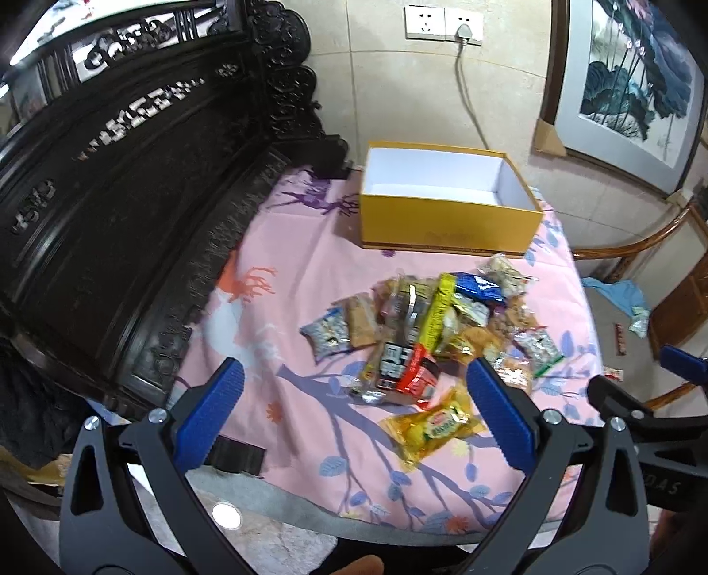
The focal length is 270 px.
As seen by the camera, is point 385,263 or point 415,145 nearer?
point 385,263

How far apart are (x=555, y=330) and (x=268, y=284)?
0.511 meters

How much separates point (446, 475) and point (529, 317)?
0.265 meters

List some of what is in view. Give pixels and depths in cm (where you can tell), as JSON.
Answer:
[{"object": "cable", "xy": [469, 101]}, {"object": "yellow packet", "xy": [436, 426], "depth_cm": 27.3}, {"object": "red packet", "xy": [417, 376], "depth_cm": 29.5}, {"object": "pink patterned cloth", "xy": [309, 265], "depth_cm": 49.0}]

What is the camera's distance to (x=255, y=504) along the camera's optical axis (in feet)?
0.804

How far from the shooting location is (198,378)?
36.2 cm

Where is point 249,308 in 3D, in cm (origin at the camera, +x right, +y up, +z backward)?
(-17.0, -4.4, -42.2)

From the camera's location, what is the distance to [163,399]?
284mm

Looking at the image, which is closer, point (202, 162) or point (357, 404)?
point (357, 404)

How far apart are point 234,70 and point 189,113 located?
0.172 meters

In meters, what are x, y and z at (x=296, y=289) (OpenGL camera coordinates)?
(-0.097, -0.014, -0.460)

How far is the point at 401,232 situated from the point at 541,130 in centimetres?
47.8

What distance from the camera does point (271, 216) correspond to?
59.1cm

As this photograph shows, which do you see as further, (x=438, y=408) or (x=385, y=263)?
(x=385, y=263)

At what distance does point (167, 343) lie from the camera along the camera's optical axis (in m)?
0.319

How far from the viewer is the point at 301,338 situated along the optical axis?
1.320 feet

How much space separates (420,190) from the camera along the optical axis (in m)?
0.605

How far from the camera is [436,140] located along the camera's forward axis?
0.614 meters
